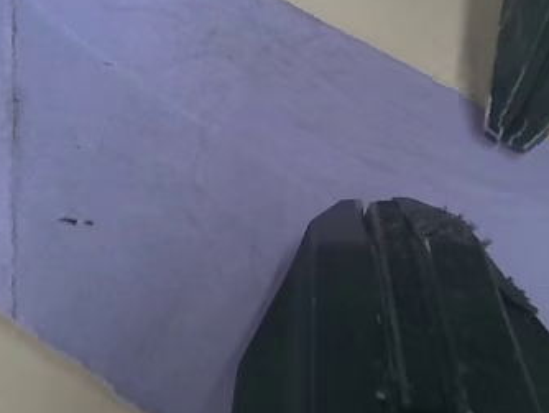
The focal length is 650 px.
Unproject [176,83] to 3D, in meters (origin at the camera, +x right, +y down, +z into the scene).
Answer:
(-0.016, -0.020, 0.107)

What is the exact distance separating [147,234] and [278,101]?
0.031m

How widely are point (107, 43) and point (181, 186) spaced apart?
3.0 centimetres

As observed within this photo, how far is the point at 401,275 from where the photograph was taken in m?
0.068

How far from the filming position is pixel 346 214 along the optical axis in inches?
3.30

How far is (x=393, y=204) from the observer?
8.2 cm

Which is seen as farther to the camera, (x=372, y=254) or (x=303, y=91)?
(x=303, y=91)

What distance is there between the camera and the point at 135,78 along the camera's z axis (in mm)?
107

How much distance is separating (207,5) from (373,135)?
3.9 centimetres

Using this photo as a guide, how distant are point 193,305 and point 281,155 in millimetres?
28

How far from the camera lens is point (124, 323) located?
0.091 meters

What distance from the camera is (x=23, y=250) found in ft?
0.308

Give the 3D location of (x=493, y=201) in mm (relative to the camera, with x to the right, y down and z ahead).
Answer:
(35, -1, 102)

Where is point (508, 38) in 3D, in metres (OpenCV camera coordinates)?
(0.037, -0.027, 0.099)

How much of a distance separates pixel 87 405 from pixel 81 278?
1.7cm

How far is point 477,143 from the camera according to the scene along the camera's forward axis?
106mm

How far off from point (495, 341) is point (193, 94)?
0.064 metres

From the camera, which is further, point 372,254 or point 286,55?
point 286,55

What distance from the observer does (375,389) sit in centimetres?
5.8

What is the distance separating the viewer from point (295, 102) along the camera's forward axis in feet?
0.355

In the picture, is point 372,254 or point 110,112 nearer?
point 372,254
